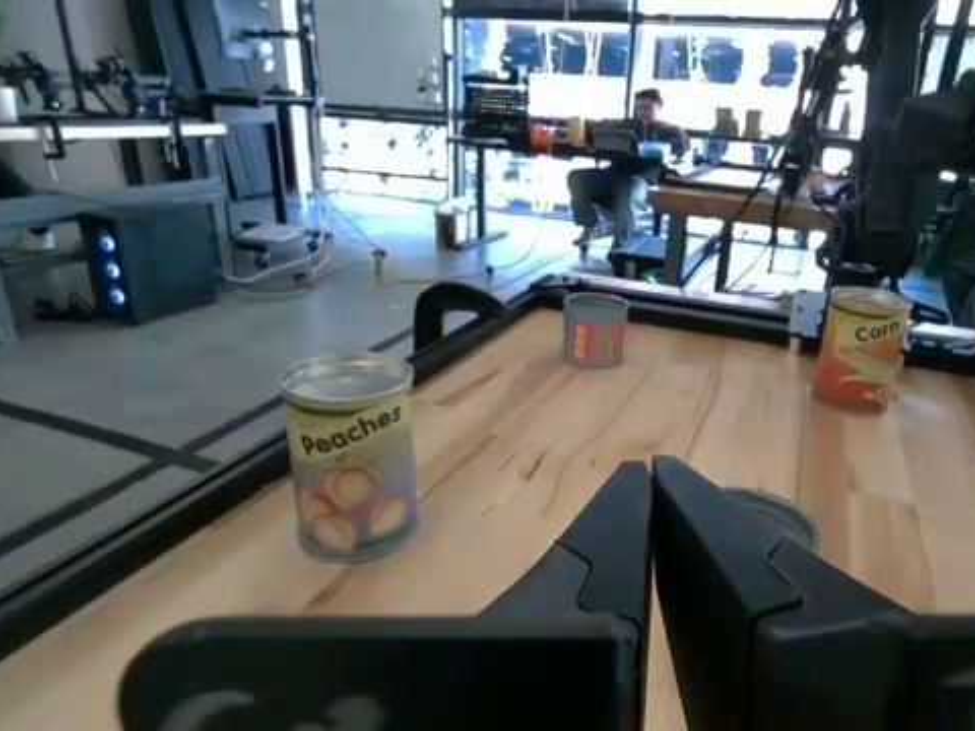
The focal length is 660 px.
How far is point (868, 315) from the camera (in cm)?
55.6
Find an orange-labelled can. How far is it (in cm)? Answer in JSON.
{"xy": [856, 374], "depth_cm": 57.8}
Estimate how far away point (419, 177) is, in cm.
467.3
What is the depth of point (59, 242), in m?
3.120
